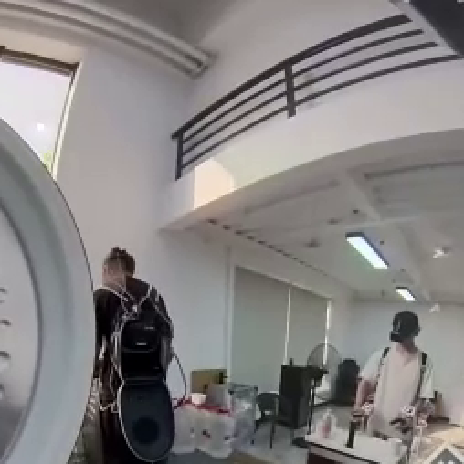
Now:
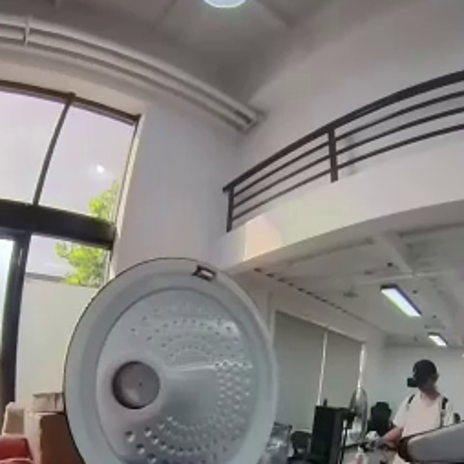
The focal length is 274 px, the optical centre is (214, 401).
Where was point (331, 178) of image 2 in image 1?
[288, 114]
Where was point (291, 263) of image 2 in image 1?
[247, 213]
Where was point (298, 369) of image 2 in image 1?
[263, 328]
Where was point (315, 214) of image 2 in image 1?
[269, 152]
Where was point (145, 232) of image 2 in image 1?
[81, 188]
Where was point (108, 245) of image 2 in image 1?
hidden
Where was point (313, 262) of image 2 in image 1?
[272, 210]
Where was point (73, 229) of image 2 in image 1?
hidden
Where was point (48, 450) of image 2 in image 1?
out of view
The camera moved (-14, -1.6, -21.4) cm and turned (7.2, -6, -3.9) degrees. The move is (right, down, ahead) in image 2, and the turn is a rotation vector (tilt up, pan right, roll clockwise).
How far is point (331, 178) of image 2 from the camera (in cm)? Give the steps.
Match in image 1: (288, 114)
Lens distortion: too large to triangulate
Depth by eye ≈ 197.0 cm
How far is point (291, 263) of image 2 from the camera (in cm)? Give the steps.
Match in image 1: (247, 213)
Lens distortion: too large to triangulate
Depth by eye ≈ 310.4 cm
